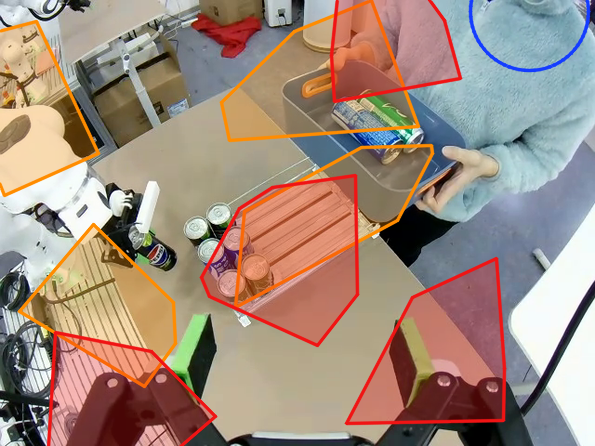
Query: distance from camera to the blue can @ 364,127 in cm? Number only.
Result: 56
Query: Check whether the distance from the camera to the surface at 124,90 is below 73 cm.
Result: no
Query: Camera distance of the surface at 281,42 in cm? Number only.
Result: 253
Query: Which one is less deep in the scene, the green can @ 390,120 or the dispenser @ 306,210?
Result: green can
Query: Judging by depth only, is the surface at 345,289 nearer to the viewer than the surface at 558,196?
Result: yes
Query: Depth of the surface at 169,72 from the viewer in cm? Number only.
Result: 187
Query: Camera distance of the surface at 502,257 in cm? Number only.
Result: 172
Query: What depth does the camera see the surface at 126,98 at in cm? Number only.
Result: 178
